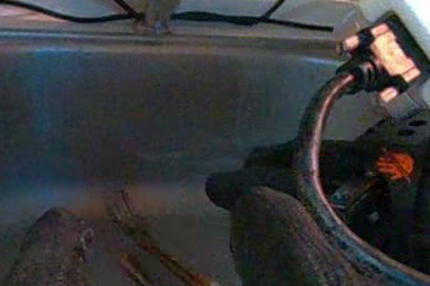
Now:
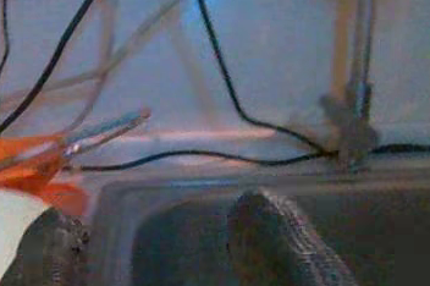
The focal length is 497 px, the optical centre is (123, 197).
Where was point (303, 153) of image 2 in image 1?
[111, 12]
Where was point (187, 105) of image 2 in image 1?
out of view
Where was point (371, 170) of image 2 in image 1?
[176, 34]
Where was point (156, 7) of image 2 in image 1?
out of view
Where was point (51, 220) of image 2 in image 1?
on the gripper
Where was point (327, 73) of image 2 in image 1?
out of view
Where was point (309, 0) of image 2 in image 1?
out of view
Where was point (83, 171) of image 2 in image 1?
out of view
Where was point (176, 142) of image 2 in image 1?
out of view
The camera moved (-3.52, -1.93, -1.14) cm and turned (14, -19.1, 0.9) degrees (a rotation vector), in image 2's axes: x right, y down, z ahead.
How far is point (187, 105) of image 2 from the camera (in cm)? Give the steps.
Match in image 1: out of view, so can't triangulate
Estimated depth ≈ 56.4 cm
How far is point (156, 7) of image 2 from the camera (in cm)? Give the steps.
Match in image 1: out of view, so can't triangulate
Estimated depth ≈ 52.9 cm
